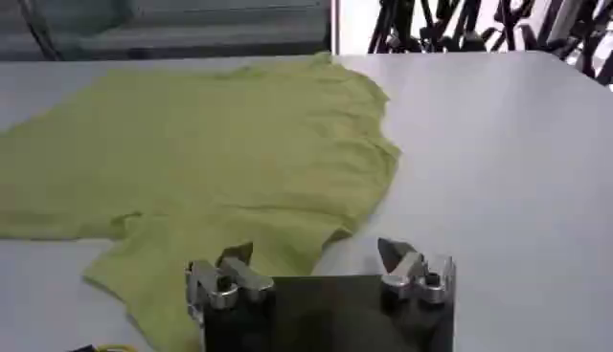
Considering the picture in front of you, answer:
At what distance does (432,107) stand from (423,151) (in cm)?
11.3

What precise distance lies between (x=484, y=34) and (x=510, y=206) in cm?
118.2

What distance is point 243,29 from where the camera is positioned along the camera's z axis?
3.647 feet

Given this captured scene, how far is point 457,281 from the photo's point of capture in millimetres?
224

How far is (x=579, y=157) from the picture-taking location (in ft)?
1.090

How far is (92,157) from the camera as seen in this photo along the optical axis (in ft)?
1.232

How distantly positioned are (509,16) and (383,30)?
45.7cm

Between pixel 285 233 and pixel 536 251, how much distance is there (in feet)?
0.640

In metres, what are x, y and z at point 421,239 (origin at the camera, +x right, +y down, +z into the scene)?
(0.090, 0.046, 0.256)

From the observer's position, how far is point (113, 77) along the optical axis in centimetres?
60.3

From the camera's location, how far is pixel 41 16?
40.29 inches

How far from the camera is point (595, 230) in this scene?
25.5 cm

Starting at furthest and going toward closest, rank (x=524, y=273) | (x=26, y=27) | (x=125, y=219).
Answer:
(x=26, y=27), (x=125, y=219), (x=524, y=273)

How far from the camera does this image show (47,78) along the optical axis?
0.618 metres

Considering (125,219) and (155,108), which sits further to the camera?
(155,108)

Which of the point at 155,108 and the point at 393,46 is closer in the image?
the point at 155,108

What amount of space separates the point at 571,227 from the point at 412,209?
0.417 ft

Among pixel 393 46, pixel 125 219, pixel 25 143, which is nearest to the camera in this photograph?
pixel 125 219

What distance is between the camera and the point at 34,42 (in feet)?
3.736

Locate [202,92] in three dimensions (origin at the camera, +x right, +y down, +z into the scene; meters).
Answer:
(-0.176, -0.146, 0.515)

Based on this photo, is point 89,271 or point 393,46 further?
point 393,46

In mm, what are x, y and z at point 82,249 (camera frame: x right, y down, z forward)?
(-193, 57, 266)

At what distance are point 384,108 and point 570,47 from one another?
3.527 ft
